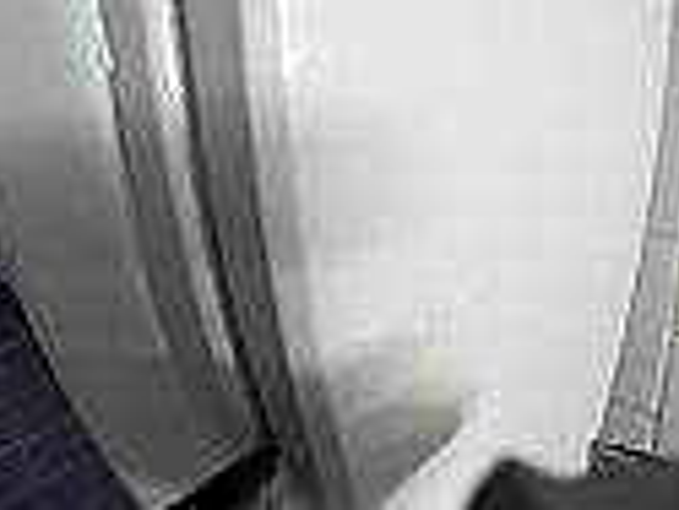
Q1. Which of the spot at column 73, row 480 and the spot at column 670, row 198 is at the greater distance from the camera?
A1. spot at column 73, row 480

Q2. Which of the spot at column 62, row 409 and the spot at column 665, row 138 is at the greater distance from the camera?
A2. spot at column 62, row 409

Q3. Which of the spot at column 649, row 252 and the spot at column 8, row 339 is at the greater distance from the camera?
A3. spot at column 8, row 339

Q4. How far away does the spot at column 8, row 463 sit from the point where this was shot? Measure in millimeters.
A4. 482

